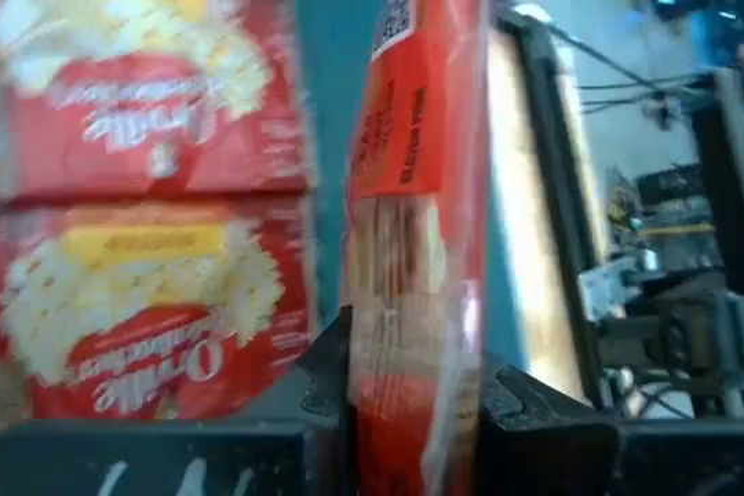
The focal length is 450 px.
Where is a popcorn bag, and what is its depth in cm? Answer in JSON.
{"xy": [419, 157], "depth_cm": 6.2}
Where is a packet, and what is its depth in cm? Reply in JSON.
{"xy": [110, 98], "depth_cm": 16.3}
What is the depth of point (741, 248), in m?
0.664
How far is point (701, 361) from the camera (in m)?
0.409
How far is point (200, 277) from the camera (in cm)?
19.1
